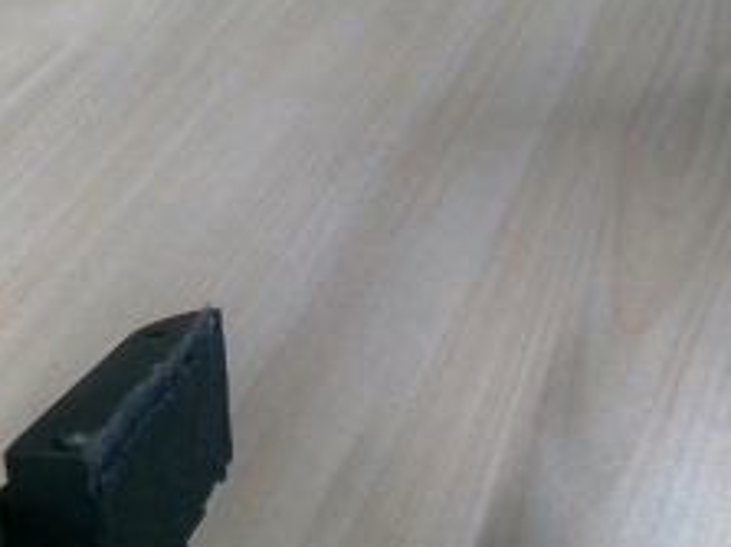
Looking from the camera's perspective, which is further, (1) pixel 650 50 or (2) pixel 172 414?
(1) pixel 650 50

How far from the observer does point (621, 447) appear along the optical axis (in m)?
0.140

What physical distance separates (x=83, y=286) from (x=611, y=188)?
126mm

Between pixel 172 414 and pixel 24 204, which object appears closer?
pixel 172 414

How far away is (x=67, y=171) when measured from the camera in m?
0.173

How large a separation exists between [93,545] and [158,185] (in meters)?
0.118

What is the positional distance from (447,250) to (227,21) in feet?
0.310

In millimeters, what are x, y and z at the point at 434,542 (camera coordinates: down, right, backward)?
(50, 13, -129)

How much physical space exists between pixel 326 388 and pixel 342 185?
5.3 centimetres

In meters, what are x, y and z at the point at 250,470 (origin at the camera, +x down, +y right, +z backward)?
(0.037, -0.021, -0.135)

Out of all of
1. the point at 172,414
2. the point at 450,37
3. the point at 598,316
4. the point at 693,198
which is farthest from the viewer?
the point at 450,37

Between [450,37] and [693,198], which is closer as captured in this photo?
[693,198]

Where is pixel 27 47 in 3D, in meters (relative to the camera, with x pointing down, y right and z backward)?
(-0.058, -0.087, -0.195)

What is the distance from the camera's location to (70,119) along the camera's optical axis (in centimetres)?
18.2

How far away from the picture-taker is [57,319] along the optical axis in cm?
15.2

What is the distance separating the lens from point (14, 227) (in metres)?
0.164

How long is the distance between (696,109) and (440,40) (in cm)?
7.5

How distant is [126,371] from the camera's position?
0.079 metres

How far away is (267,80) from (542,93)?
2.92 inches

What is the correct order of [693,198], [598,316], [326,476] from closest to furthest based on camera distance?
[326,476], [598,316], [693,198]

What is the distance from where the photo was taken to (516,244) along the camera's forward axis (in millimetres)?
166

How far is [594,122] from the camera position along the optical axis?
0.622 ft

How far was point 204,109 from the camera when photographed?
185 mm
